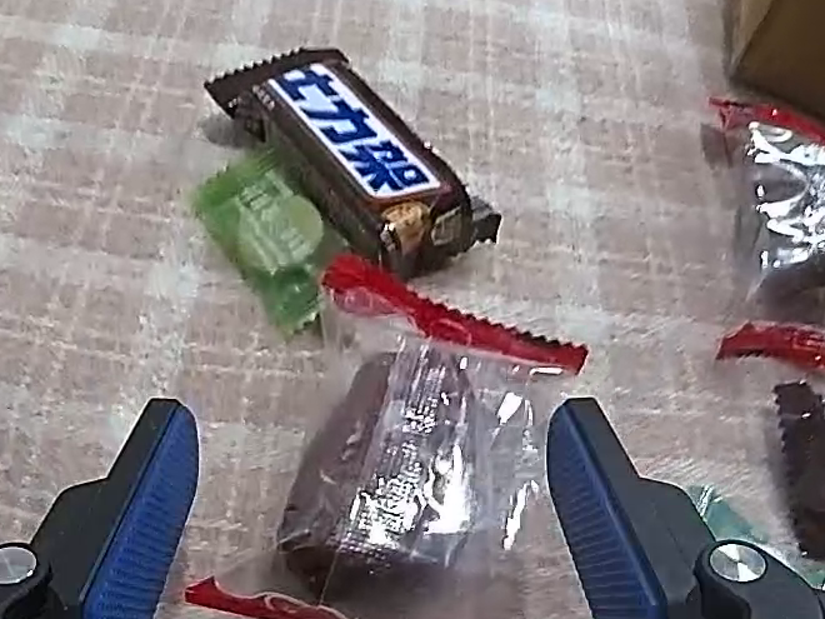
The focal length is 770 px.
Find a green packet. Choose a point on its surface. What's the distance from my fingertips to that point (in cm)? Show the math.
Where the fingertips would meet: at (372, 417), depth ~ 13.1 cm
Green packet: at (251, 211), depth ~ 18.3 cm
Forward = object depth - fingertip depth = 18.3 - 13.1 = 5.2 cm
Right of the fingertips ~ -2.9 cm
Down from the fingertips ~ -3.6 cm
Total distance = sqrt(forward**2 + right**2 + down**2) = sqrt(5.2**2 + (-2.9)**2 + (-3.6)**2) = 7.0 cm
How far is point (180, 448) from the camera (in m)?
0.110
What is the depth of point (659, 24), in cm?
25.7
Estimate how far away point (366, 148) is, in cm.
18.0
